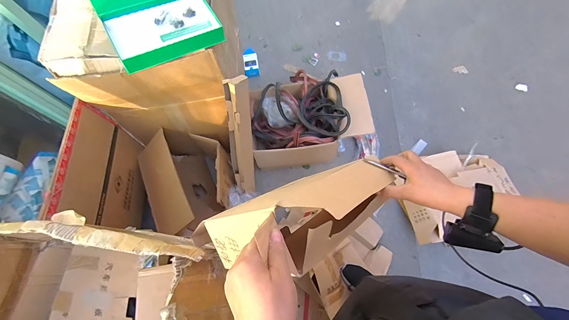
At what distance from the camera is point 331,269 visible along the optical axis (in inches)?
39.74

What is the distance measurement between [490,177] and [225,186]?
1155mm

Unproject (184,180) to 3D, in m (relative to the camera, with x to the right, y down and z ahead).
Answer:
(-0.482, 0.098, 1.251)

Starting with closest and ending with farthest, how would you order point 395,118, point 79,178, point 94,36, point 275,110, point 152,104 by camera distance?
point 94,36 < point 79,178 < point 152,104 < point 275,110 < point 395,118

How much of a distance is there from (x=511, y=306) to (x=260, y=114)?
1.225 meters

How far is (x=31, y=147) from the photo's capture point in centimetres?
122.2

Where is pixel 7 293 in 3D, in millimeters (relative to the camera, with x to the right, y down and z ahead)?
(-624, 301, 585)

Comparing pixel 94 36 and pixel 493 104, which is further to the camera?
pixel 493 104

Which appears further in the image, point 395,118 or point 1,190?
point 395,118

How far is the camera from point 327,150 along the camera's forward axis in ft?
4.499

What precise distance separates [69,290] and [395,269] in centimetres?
117.1

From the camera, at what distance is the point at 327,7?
5.917 ft

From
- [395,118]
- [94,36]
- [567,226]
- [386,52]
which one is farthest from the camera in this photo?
[386,52]

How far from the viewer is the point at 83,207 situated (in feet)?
2.694

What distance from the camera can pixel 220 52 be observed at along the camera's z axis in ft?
2.822

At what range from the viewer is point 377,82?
1.523 m

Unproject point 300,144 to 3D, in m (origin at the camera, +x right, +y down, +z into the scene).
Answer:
(0.068, -0.070, 1.140)

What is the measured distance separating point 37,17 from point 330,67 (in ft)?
4.668

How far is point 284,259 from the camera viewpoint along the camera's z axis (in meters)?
0.268

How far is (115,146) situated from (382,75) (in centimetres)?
141.7

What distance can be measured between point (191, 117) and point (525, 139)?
159.6 cm

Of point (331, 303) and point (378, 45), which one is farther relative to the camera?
point (378, 45)

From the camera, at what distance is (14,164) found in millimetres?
1010
